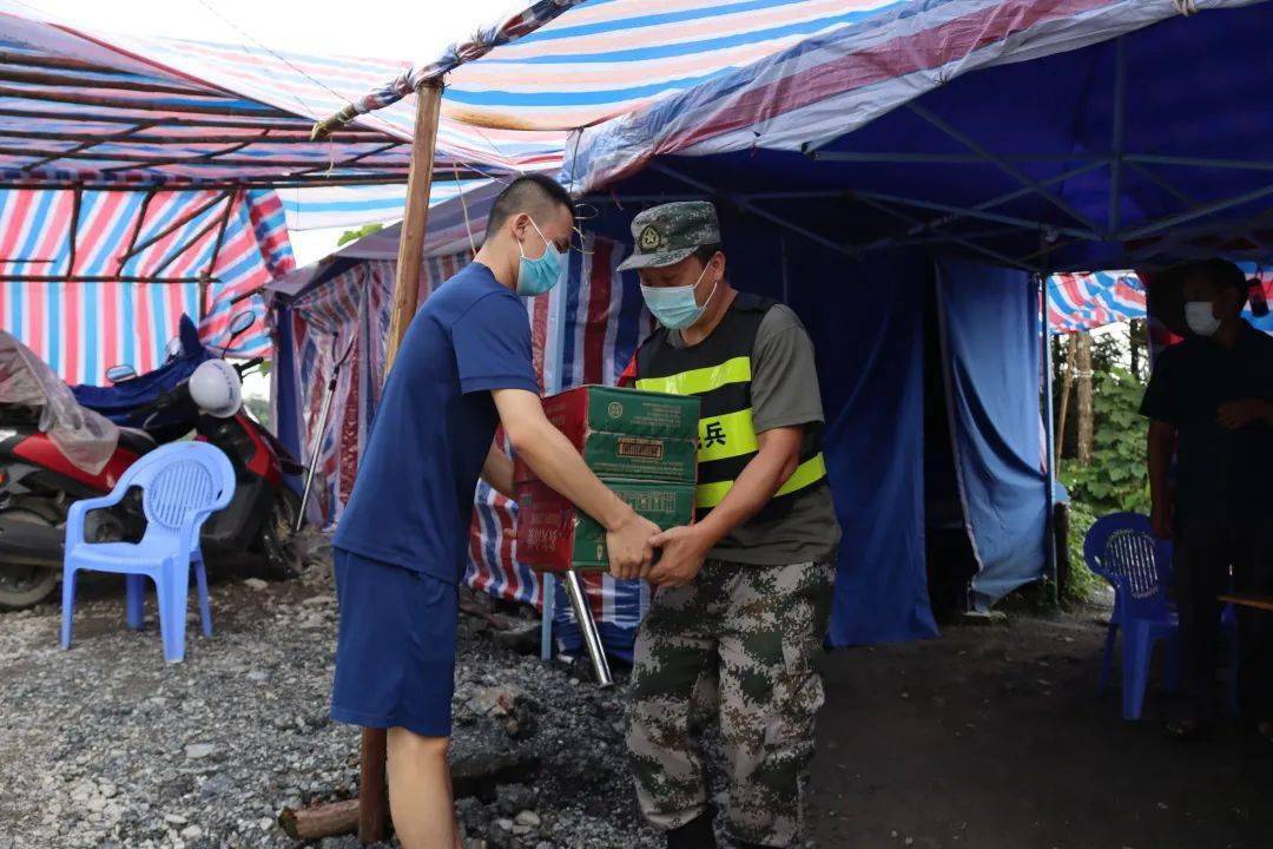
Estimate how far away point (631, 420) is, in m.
2.54
